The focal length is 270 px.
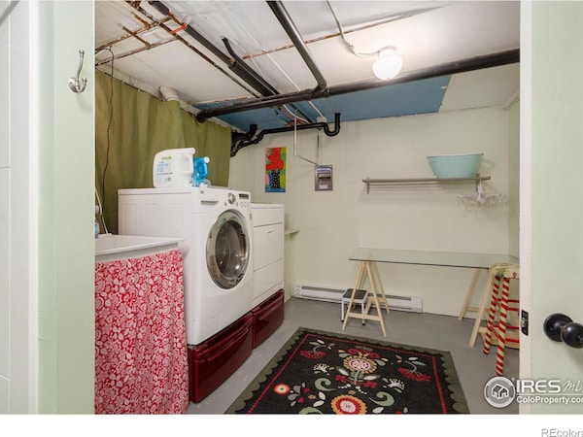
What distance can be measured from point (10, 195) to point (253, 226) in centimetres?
161

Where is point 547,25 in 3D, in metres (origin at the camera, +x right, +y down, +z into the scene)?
(0.57, -0.43, 0.59)

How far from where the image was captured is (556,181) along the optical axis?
0.59 meters

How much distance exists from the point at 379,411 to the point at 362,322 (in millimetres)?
1124

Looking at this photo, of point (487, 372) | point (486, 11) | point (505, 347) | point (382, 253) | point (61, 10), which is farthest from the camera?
point (382, 253)

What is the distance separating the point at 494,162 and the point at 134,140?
3.46 m

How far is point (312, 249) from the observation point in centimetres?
347

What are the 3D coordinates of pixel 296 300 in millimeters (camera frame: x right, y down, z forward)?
(66, 1055, 3402)

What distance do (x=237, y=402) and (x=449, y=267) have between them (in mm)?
2539

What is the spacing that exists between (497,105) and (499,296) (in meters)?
1.95

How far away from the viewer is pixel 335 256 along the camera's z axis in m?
3.37

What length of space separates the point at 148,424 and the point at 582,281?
40.5 inches

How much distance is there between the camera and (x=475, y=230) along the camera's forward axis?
286 centimetres

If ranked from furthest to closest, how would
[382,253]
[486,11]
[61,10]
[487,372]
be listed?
[382,253] > [487,372] > [486,11] > [61,10]

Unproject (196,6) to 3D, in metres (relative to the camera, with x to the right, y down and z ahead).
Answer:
(-0.50, -1.11, 1.39)

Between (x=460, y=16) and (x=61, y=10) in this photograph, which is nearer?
(x=61, y=10)

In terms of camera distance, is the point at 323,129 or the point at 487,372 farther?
the point at 323,129

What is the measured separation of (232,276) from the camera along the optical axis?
6.58 ft

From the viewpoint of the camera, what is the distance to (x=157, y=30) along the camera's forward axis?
157 centimetres

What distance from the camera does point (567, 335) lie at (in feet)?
1.79

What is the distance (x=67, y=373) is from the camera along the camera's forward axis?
66 centimetres

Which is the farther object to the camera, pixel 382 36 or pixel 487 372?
pixel 487 372

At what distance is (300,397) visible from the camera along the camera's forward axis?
1.67 m
